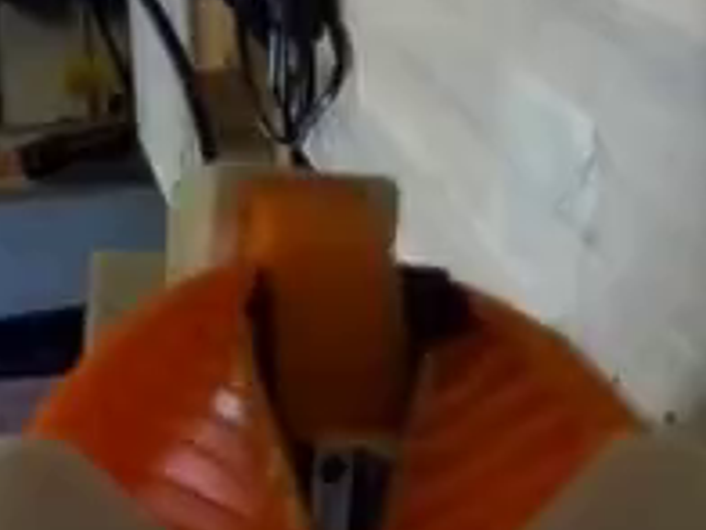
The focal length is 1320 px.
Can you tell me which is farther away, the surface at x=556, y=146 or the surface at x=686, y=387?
The surface at x=556, y=146

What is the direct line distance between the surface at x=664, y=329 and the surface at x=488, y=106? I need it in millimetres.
169 mm

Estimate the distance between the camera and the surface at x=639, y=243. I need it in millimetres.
458 mm

